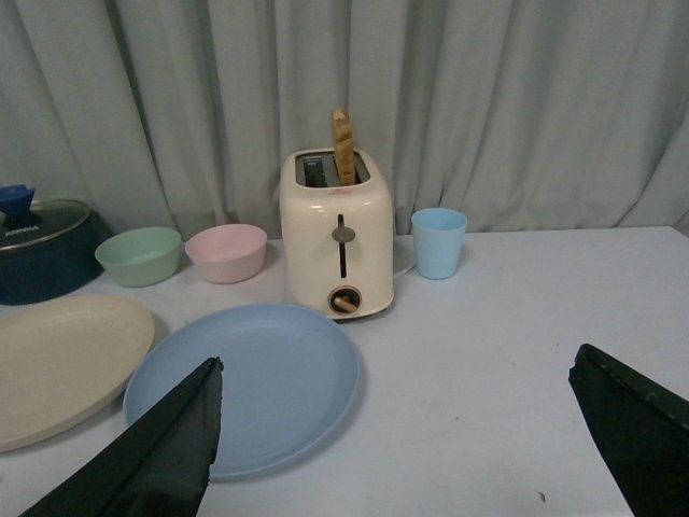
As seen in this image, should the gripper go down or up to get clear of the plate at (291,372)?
Up
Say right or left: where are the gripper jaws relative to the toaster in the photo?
Right
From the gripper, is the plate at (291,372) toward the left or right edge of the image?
Left
